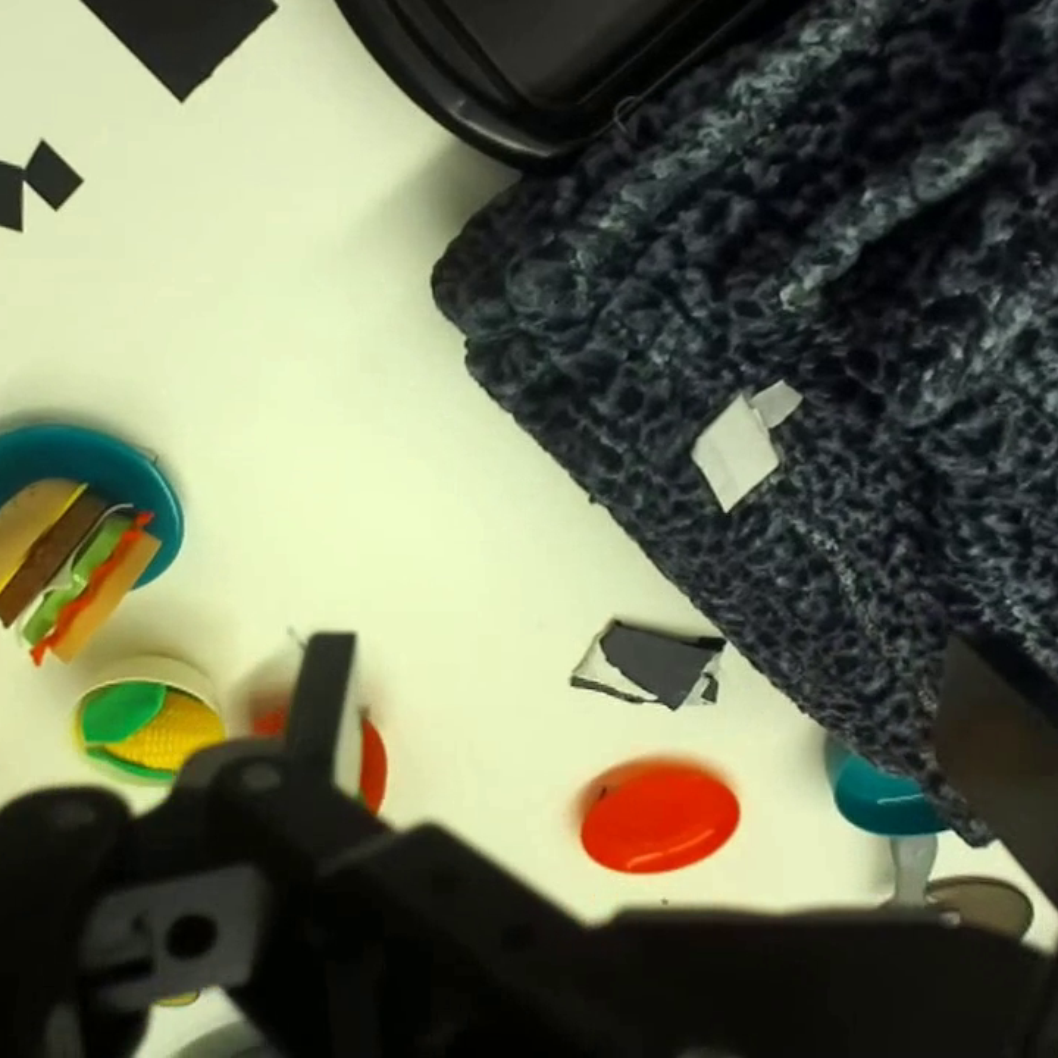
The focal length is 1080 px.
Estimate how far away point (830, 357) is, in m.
0.383
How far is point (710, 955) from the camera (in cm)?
8.9
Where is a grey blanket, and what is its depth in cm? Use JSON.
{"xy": [982, 215], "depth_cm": 32.9}
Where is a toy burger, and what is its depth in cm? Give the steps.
Pixel: (68, 545)
Endpoints: (2, 624), (108, 500)
Apparent size = √((108 - 2)² + (624 - 500)²) = 163 px
True size ≈ 7.2 cm
Distance = focal length × true size / apparent size = 1080 × 7.2 / 163 = 47.7 cm
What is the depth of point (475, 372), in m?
0.408
